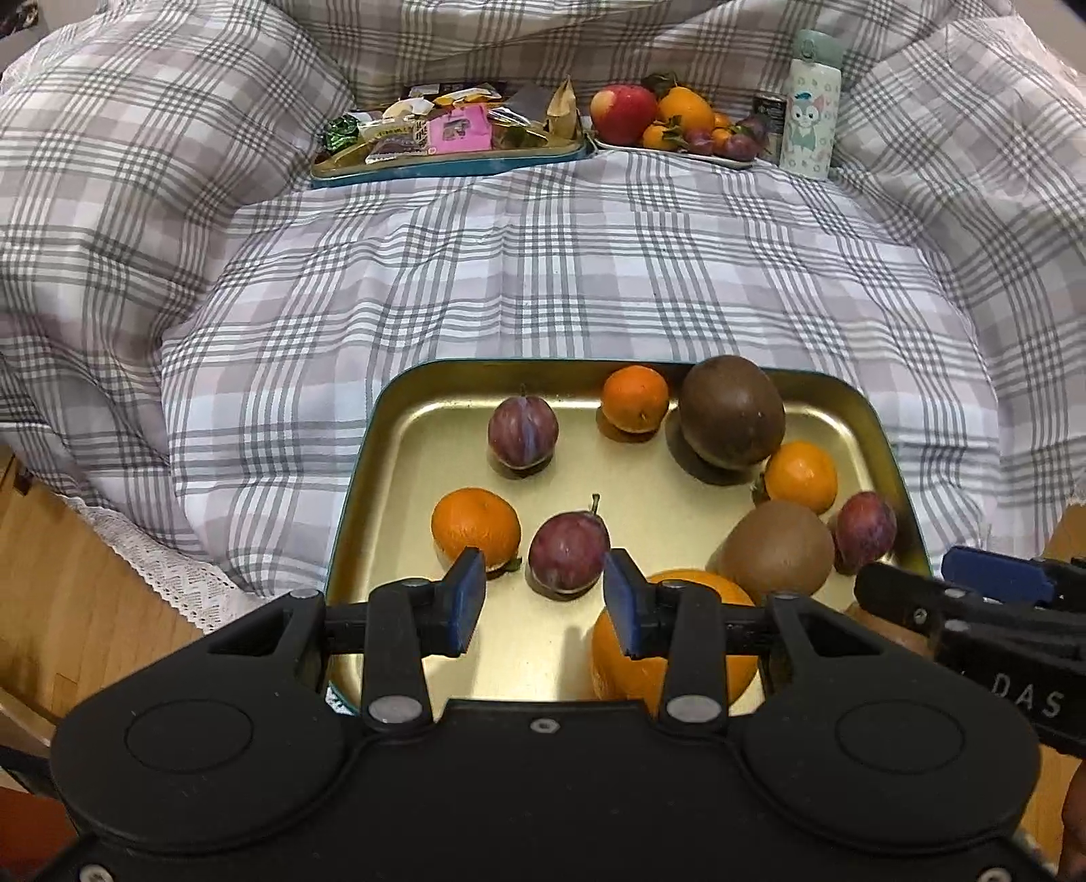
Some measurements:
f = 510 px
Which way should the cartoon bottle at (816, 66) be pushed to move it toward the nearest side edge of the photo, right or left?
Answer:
right
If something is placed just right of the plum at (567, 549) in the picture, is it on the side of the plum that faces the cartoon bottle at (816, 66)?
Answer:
yes
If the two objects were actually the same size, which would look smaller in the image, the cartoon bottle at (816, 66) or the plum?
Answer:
the cartoon bottle
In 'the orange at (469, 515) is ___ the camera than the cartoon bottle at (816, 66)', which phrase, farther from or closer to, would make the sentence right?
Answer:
closer to
